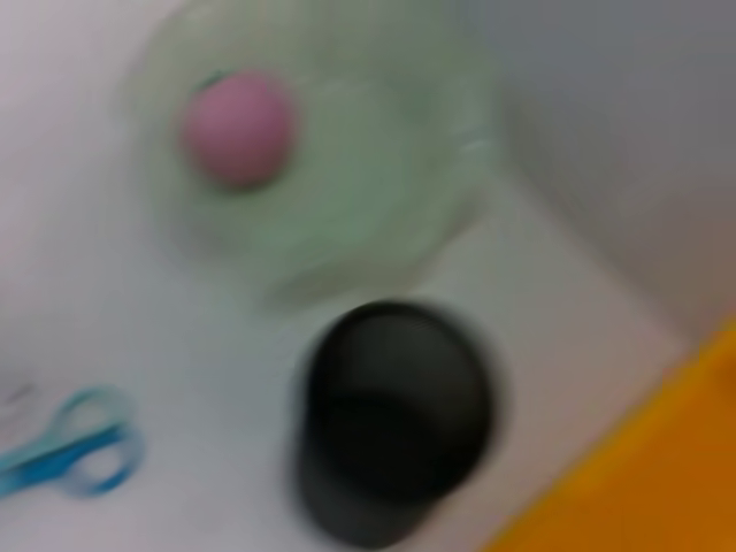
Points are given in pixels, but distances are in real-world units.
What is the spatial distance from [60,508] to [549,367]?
0.863 feet

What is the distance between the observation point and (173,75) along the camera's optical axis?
0.420 m

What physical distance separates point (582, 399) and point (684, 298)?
0.281 ft

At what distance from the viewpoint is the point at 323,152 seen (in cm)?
45.1

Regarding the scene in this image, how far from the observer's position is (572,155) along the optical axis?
1.353 feet

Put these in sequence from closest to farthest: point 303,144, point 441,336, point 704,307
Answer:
1. point 441,336
2. point 704,307
3. point 303,144

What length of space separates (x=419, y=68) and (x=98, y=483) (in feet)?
0.992

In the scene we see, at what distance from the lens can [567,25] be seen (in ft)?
1.210

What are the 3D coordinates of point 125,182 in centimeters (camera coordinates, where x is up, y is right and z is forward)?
(5.8, -15.1, 42.3)

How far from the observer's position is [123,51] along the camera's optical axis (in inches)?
18.69

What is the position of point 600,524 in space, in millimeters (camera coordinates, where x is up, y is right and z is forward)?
(-126, 114, 357)

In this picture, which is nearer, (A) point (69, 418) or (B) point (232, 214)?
(A) point (69, 418)

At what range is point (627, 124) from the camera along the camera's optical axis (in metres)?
0.373

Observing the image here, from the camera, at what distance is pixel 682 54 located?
0.329 m

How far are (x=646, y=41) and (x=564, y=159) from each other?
0.092m

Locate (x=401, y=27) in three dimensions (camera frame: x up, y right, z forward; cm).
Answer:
(16.0, 1.7, 44.6)

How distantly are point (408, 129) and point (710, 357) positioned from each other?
9.38 inches

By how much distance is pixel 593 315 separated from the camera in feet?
1.383

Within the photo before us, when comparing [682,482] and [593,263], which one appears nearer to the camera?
[682,482]

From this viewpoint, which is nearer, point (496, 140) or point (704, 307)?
point (704, 307)

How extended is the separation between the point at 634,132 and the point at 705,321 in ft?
0.392

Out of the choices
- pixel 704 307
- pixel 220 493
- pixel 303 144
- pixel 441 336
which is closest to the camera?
pixel 441 336

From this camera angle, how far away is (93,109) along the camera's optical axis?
44.7 centimetres
